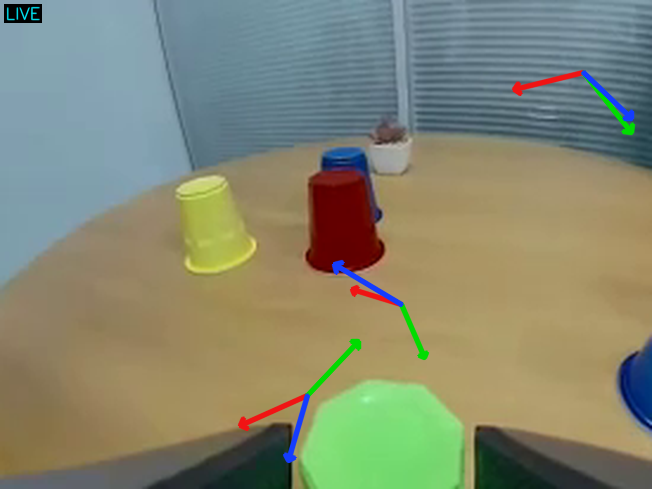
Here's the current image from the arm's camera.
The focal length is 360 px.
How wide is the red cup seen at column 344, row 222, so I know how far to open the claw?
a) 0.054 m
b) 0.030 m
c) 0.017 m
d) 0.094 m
a
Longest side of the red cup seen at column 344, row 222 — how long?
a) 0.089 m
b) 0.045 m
a
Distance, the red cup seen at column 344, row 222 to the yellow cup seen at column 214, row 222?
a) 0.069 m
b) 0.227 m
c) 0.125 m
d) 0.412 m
c
